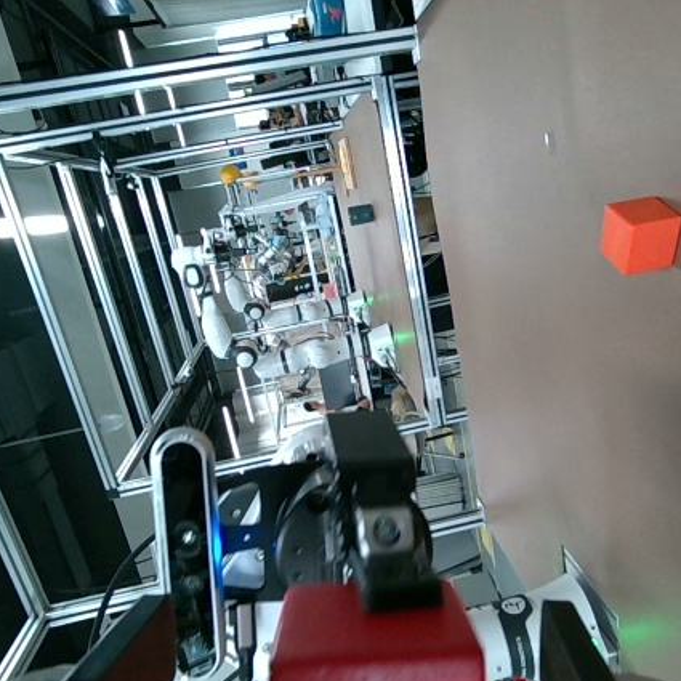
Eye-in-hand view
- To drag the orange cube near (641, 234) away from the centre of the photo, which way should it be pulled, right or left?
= right
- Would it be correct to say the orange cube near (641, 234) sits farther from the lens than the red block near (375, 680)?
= yes
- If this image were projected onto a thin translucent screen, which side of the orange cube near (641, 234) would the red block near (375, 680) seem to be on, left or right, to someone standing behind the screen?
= right
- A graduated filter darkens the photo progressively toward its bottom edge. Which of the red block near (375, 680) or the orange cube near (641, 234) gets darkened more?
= the red block
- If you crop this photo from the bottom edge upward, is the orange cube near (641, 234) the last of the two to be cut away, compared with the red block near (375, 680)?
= yes
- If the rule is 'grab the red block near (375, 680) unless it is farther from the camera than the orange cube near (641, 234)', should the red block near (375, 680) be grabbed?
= yes
